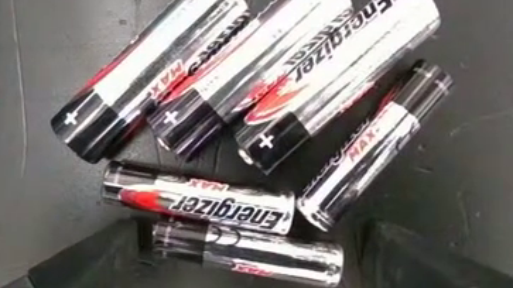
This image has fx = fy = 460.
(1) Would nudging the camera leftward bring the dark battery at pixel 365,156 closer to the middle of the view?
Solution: no
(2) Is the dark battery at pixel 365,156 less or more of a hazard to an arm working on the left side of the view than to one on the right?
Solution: less
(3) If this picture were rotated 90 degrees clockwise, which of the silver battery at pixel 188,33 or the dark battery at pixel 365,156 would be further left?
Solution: the dark battery
